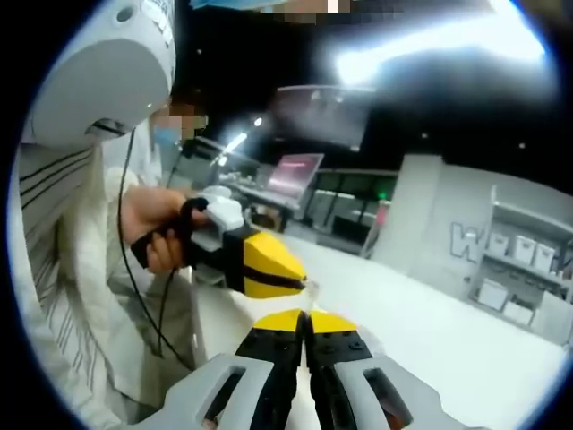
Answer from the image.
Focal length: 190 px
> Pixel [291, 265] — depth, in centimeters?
12.2 centimeters
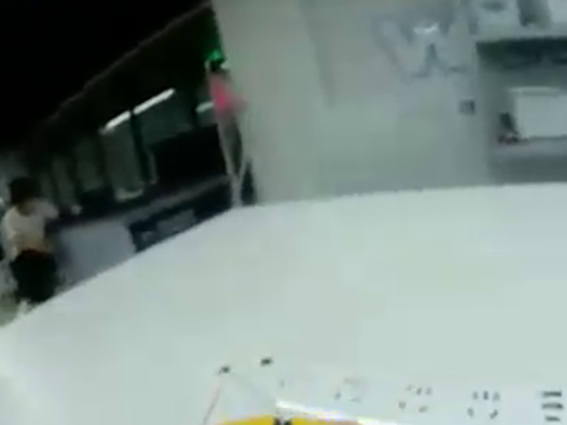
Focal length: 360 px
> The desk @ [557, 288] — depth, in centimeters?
25.5 centimeters
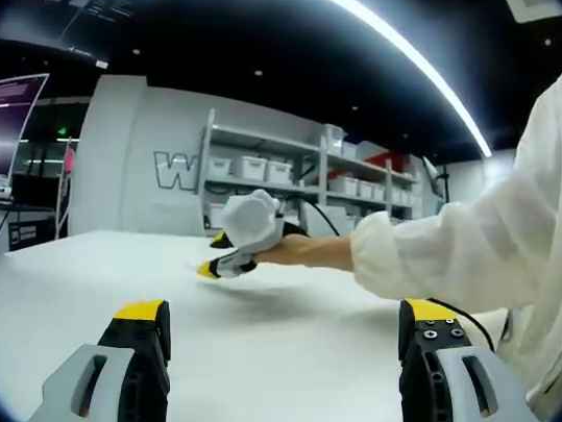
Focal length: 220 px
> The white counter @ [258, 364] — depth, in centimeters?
15.5 centimeters
